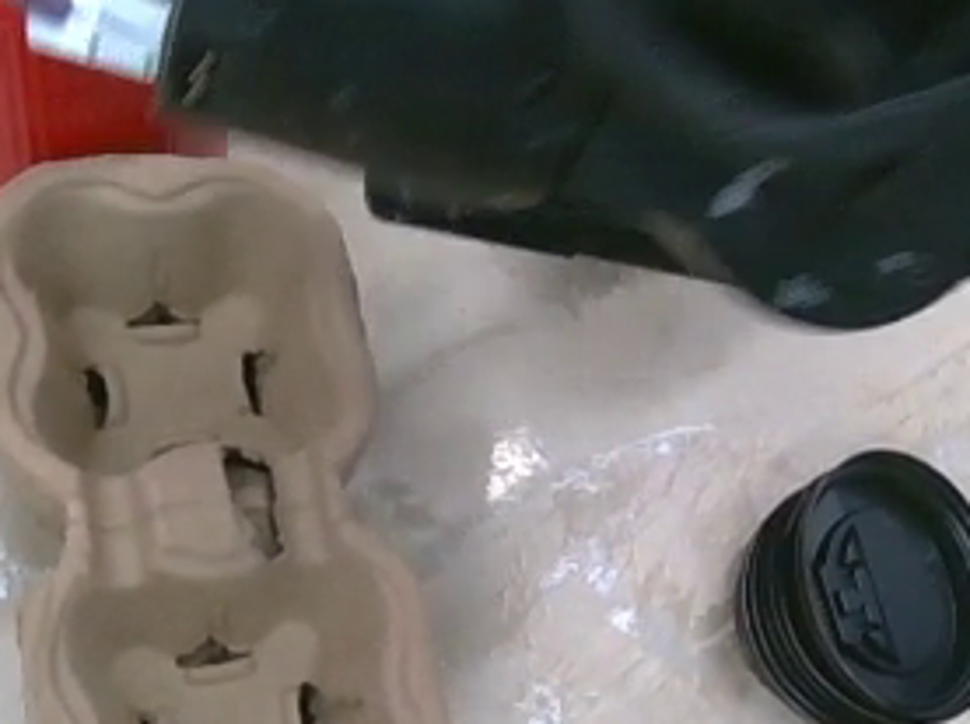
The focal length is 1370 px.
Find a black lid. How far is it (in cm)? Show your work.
Location: (870, 596)
Endpoints: (813, 487), (930, 722)
Span in pixels = sqrt((930 - 813)^2 + (722 - 487)^2) = 263 px
Real span ≈ 8.7 cm
Distance from the camera = focal length * real span / span in pixels = 1370 * 8.7 / 263 = 45.3 cm
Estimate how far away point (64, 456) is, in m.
0.37
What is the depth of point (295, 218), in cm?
39.5
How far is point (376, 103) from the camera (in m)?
0.16
